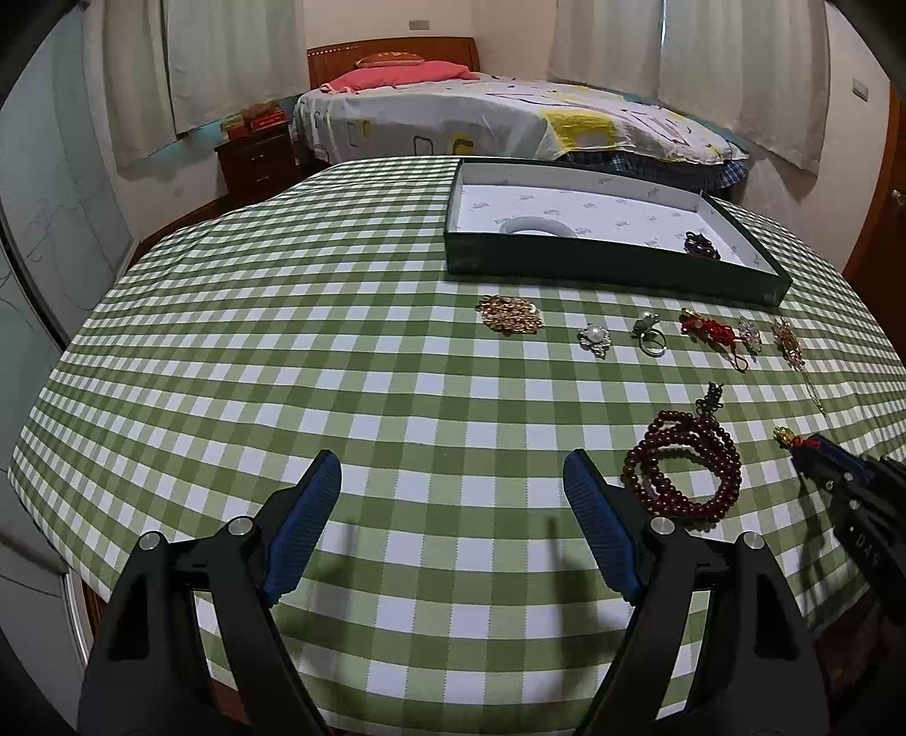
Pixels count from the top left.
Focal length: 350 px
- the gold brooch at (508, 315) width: 3.8 cm
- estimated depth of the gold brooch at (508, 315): 21.4 cm
